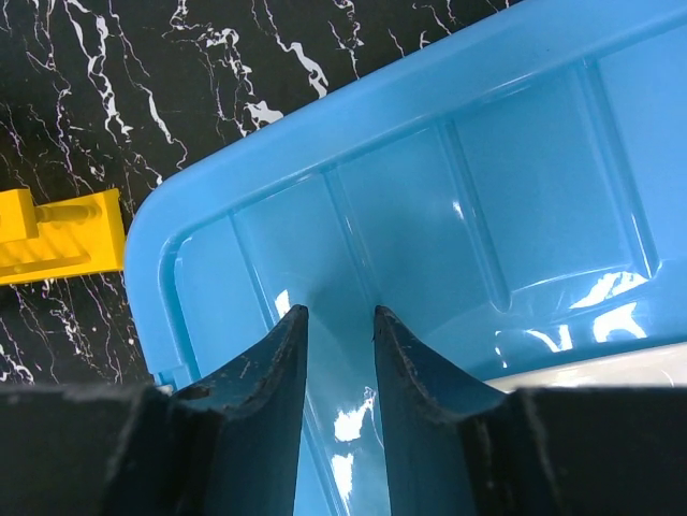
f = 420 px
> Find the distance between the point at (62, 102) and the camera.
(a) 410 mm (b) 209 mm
a
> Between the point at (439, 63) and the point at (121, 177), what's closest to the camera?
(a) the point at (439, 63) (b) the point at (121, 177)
a
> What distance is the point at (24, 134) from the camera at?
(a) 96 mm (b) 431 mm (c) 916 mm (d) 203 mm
b
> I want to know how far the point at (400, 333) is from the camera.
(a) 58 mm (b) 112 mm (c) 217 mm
b
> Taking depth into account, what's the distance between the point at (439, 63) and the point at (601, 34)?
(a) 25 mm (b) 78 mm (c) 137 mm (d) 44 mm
d
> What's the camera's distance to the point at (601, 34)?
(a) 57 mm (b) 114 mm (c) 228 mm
b
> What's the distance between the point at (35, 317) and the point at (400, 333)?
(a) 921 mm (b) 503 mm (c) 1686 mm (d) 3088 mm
b
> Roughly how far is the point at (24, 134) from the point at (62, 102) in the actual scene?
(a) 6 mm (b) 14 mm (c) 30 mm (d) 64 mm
d
